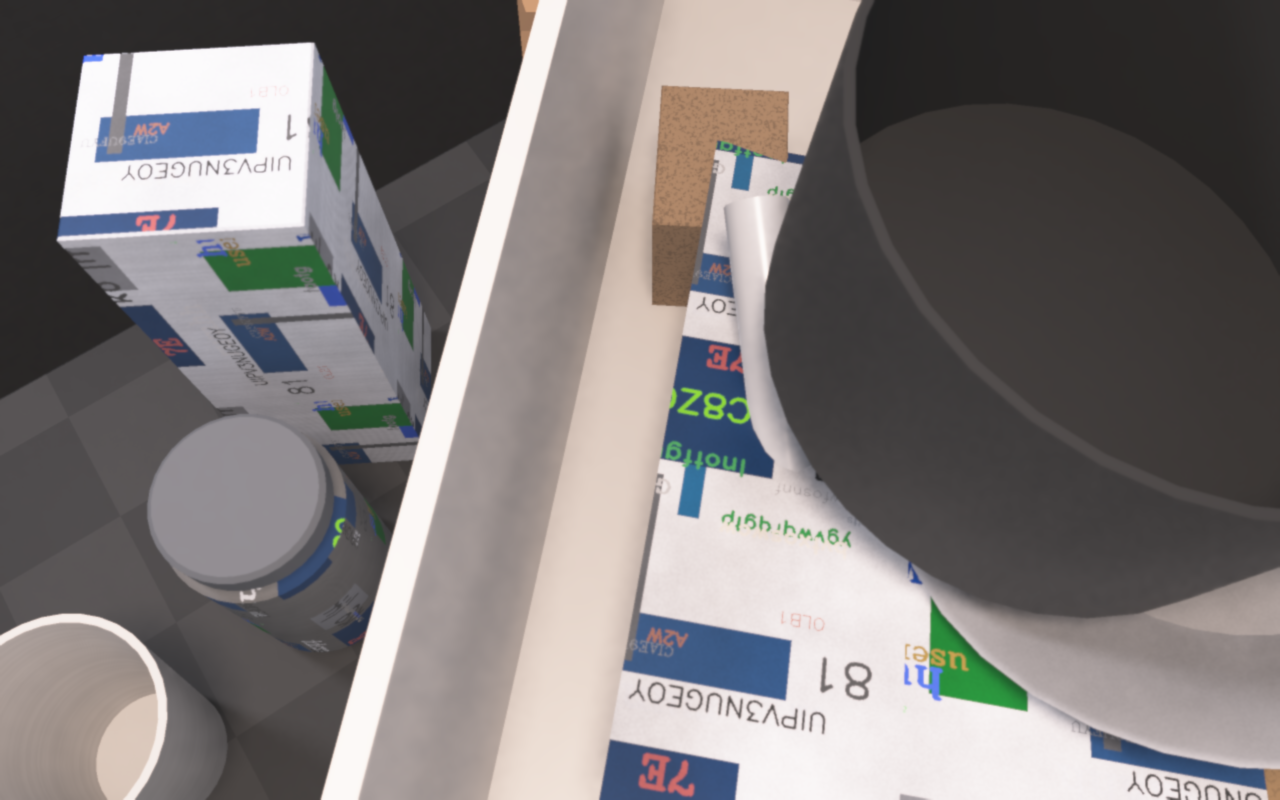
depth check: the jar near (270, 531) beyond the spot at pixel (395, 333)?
No

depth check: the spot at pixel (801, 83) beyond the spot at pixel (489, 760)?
Yes

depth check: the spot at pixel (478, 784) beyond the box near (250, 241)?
Yes

